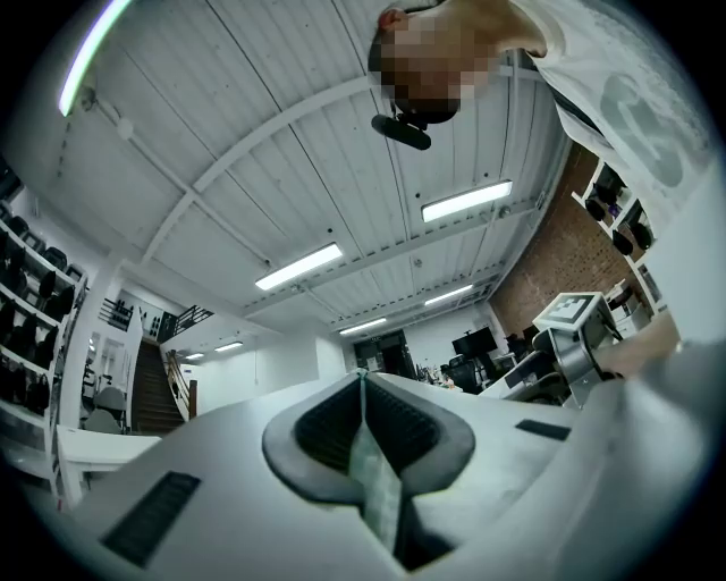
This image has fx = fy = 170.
<question>At what distance from the camera does the spot at (x=442, y=269) appear, in cm? A rough figure will do.</question>
<answer>349 cm or so.</answer>
<question>What distance separates the spot at (x=241, y=334) from the spot at (x=399, y=263), in cm? A rough figure will do.</question>
<answer>Estimated: 442 cm.</answer>
<question>Less than 170 cm between the lens and the spot at (x=241, y=291)? Reply YES or NO.</question>
<answer>NO</answer>
<question>What's the camera's distance to the spot at (x=241, y=334), in cm? A rough figure will do.</question>
<answer>Estimated at 404 cm.</answer>
<question>depth of the spot at (x=353, y=237)
In cm, please. A rough figure will do.</question>
<answer>Approximately 231 cm.</answer>
<question>Find the real distance, not the image one, between the spot at (x=348, y=251) and the spot at (x=241, y=291). In cm, please. A rough figure will do.</question>
<answer>I get 203 cm.</answer>
<question>Is the spot at (x=399, y=263) nearer the camera than the spot at (x=348, y=251), or is it the reverse?</question>
<answer>Looks like the spot at (x=348, y=251).</answer>
<question>Give the depth of the spot at (x=288, y=167) relative to the camera. In cm, please. A rough figure will do.</question>
<answer>It's 135 cm away.</answer>
